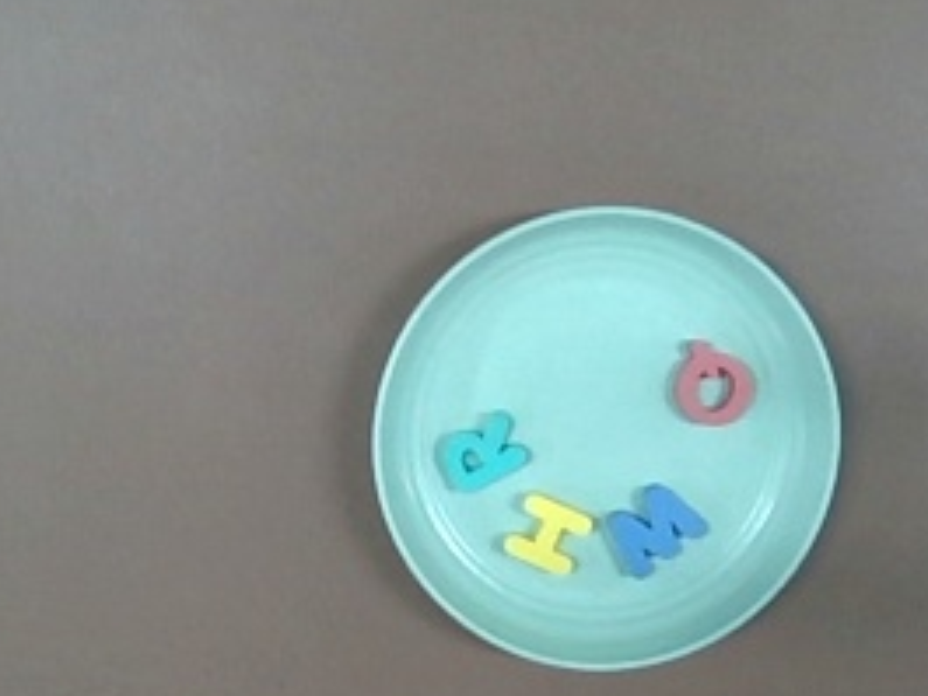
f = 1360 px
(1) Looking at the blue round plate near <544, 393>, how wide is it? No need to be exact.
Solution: About 199 mm
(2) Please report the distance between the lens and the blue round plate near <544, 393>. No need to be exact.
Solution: About 594 mm
